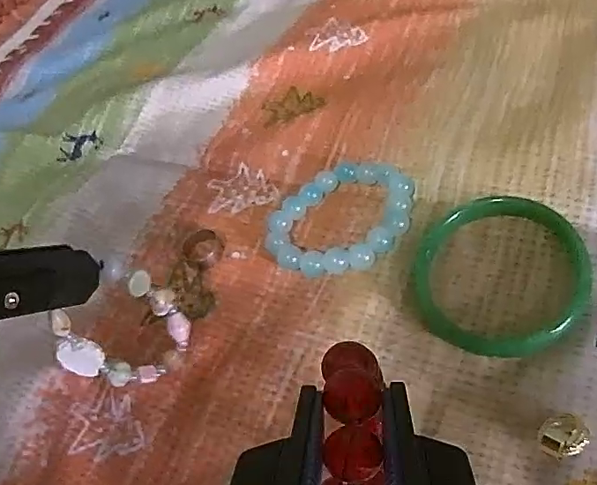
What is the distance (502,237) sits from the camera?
218 mm

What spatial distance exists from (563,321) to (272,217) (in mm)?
142

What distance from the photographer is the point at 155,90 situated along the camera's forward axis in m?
0.361

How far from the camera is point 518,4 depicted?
322 mm

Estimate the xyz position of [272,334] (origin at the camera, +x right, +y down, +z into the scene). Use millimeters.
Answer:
(-11, 38, 223)

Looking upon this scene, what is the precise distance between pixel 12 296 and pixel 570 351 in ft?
0.621

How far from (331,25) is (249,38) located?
0.200ft

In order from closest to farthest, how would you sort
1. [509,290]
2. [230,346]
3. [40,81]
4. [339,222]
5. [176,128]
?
[509,290]
[230,346]
[339,222]
[176,128]
[40,81]

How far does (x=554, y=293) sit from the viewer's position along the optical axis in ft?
0.643

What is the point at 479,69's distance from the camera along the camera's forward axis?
0.288m

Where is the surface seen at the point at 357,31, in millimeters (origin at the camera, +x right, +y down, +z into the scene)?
(36, -141, 341)

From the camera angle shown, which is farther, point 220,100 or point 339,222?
point 220,100

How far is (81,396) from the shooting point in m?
0.227

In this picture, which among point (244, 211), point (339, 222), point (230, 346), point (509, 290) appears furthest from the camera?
point (244, 211)

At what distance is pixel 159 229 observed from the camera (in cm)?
27.9

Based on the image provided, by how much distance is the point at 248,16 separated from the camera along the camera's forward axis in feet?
1.296

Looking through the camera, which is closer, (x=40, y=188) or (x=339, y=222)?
(x=339, y=222)

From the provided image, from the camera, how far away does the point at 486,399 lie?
0.181m

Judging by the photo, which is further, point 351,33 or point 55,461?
point 351,33

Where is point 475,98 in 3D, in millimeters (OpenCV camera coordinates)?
(93, -79, 273)

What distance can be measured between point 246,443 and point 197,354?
0.156 feet

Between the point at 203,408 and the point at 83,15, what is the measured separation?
47.0 centimetres

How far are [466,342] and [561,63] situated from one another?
7.29 inches
